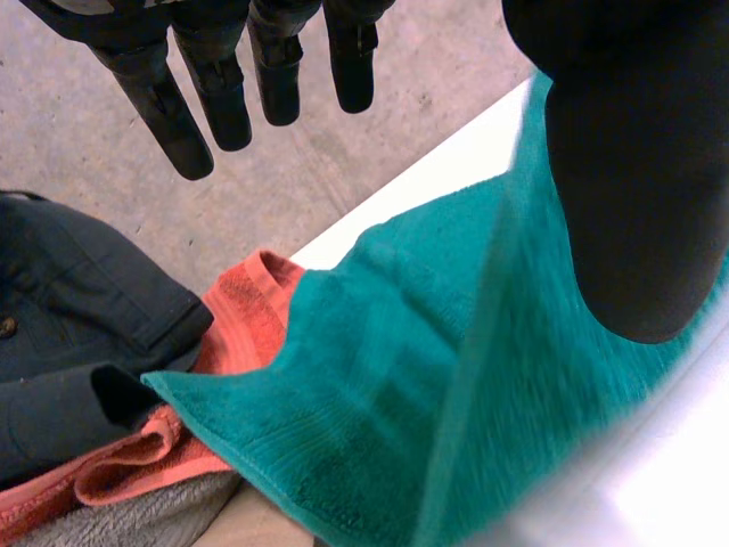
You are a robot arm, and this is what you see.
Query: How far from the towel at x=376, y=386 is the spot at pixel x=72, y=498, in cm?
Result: 16 cm.
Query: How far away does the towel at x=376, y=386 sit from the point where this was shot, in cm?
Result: 28 cm.
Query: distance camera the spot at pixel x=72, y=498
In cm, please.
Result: 20 cm.
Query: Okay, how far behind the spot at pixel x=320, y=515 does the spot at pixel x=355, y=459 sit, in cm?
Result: 3 cm.
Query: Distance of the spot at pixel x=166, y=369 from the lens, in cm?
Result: 30 cm.
